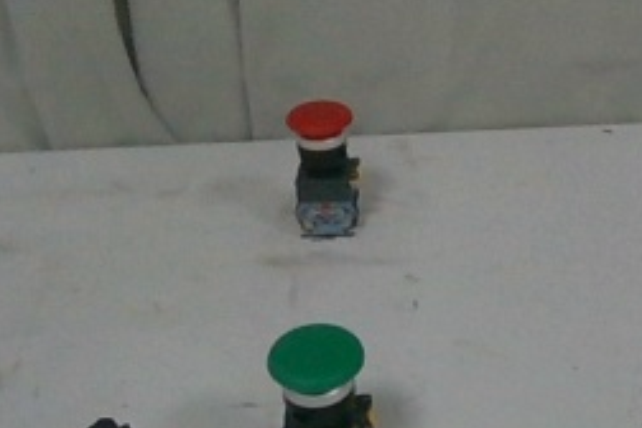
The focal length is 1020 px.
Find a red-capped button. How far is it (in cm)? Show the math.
Pixel: (324, 118)
Edge pixels: (286, 119), (352, 119)
Size in the image = 352 - 286 = 66 px
Actual size ≈ 3.8 cm
Distance = focal length × actual size / size in the image = 1020 × 3.8 / 66 = 58.7 cm
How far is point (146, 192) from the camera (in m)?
0.66
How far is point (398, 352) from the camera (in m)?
0.51
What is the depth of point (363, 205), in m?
0.64
